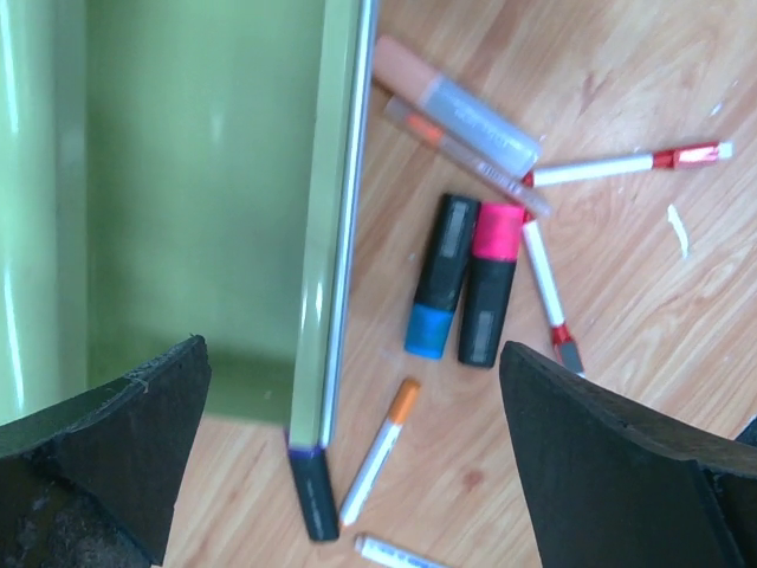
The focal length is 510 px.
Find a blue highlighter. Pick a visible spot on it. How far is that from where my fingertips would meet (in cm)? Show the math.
Where the fingertips would meet: pixel (353, 348), depth ≈ 14.9 cm
Blue highlighter: pixel (447, 249), depth ≈ 31.7 cm
Ahead = object depth − fingertip depth = 31.7 − 14.9 = 16.8 cm
Right of the fingertips ≈ 5.7 cm
Down from the fingertips ≈ -4.2 cm
Total distance = √(ahead² + right² + down²) = √(16.8² + 5.7² + (-4.2)²) = 18.2 cm
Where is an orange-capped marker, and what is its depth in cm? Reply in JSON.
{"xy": [406, 397], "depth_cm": 34.5}
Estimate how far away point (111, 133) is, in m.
0.26
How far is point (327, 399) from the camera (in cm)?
22.6
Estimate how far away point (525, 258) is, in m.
0.32
